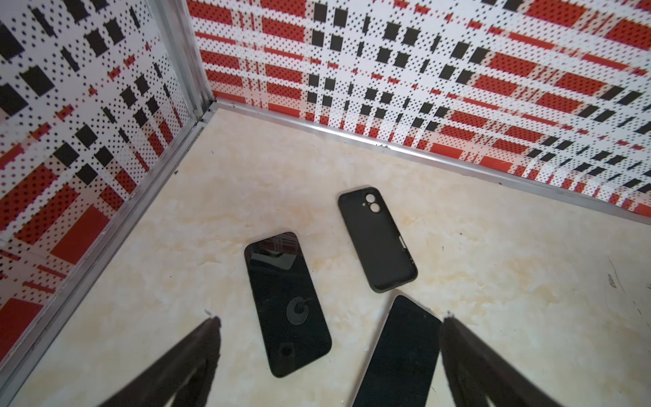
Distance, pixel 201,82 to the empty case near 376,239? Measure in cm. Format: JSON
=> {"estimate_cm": 42.3}
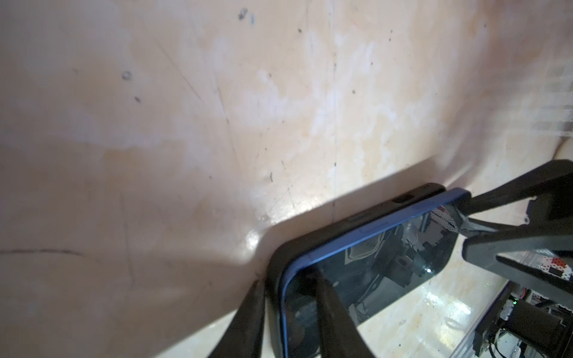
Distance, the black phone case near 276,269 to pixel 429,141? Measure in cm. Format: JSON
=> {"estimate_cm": 13.1}
